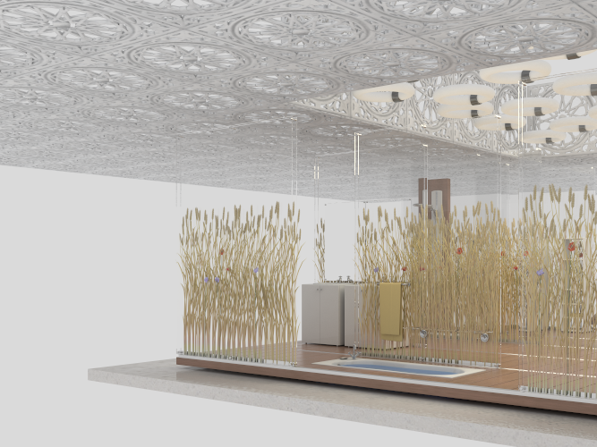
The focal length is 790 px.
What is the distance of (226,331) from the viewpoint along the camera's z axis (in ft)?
28.9

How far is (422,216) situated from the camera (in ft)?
28.5

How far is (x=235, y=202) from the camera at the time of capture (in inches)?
345

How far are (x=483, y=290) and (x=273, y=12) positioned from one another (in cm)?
399

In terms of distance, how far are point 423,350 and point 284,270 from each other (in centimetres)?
179

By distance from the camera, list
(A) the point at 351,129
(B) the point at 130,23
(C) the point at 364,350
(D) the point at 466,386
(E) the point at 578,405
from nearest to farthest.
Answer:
(B) the point at 130,23 → (E) the point at 578,405 → (D) the point at 466,386 → (C) the point at 364,350 → (A) the point at 351,129

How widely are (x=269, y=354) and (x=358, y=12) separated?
4.08m

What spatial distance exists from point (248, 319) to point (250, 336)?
0.19m

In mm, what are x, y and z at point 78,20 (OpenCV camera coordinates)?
(-1564, -1443, 5744)

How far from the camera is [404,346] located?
8754mm

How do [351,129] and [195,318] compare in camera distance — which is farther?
[351,129]

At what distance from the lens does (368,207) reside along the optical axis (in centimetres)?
915

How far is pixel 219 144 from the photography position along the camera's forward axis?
29.4 ft

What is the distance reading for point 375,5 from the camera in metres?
5.36

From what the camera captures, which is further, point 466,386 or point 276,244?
point 276,244

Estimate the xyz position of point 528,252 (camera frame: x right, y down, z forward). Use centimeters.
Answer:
(191, 24, 656)

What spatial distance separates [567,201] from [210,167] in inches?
164

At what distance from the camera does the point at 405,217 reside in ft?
28.9

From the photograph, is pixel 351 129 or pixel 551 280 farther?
pixel 351 129

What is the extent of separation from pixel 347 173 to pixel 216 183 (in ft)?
8.27

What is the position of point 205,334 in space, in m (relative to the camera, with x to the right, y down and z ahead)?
(-1.06, 1.27, 9.01)

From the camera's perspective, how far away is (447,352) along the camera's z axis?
27.5 ft

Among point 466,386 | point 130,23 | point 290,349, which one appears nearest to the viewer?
point 130,23
